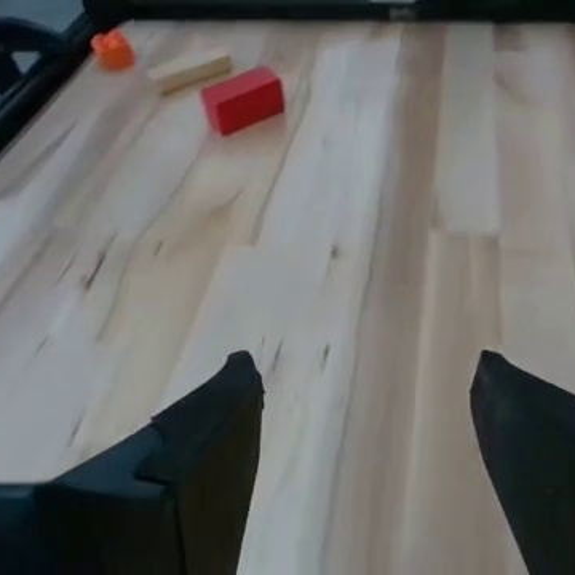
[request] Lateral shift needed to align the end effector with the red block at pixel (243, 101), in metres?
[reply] left 0.070 metres
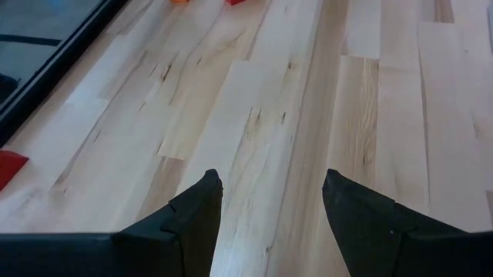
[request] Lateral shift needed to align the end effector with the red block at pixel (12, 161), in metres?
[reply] left 0.262 metres
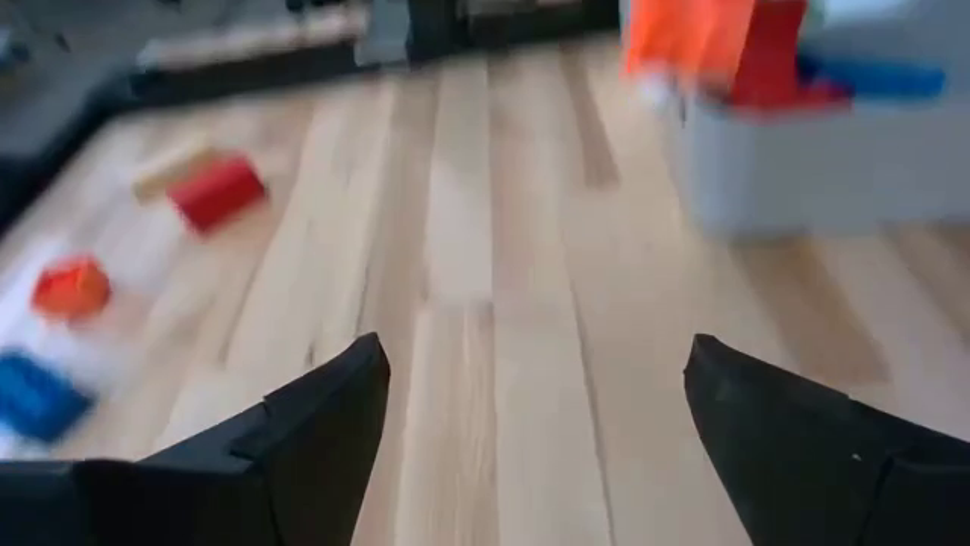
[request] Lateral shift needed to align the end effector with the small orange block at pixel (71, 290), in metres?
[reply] left 0.277 metres
